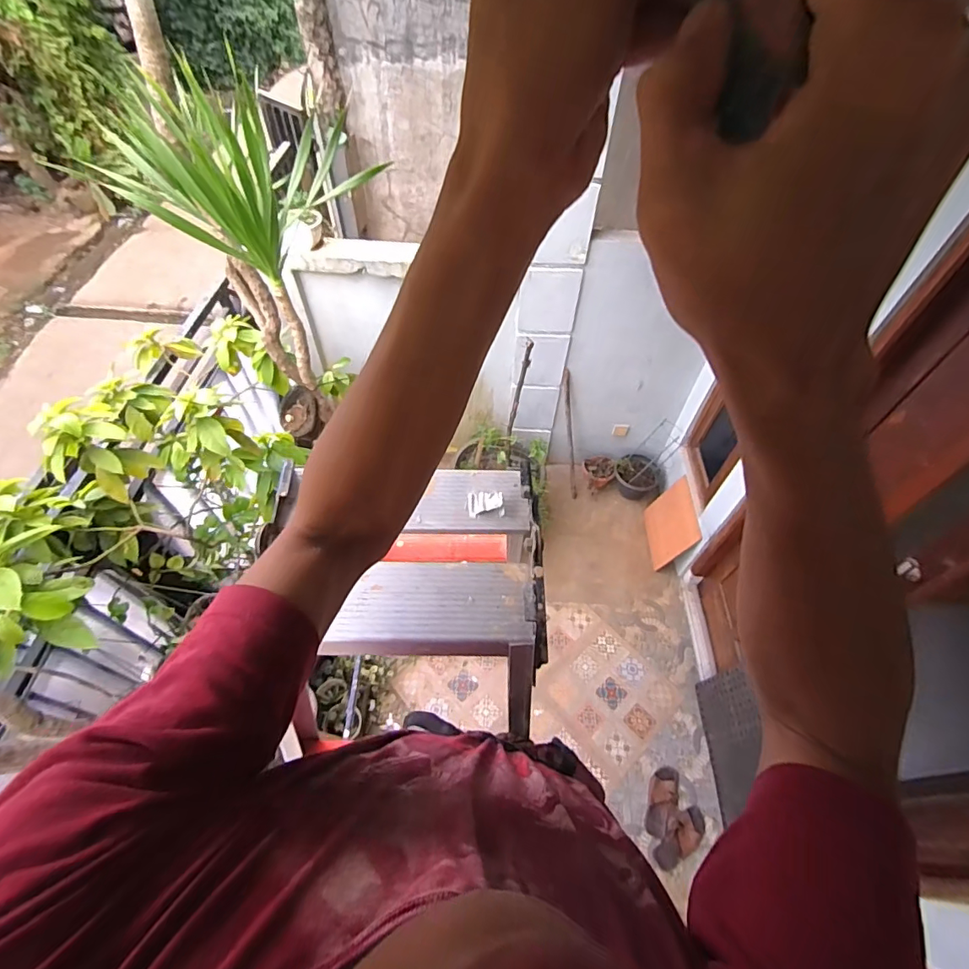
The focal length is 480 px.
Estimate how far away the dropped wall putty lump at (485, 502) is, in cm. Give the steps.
Edges: (466, 504), (503, 504)
Actual size ≈ 4.1 cm
Size in pixels = 503 - 466 = 37 px
Distance = focal length × actual size / size in pixels = 480 × 4.1 / 37 = 53.2 cm
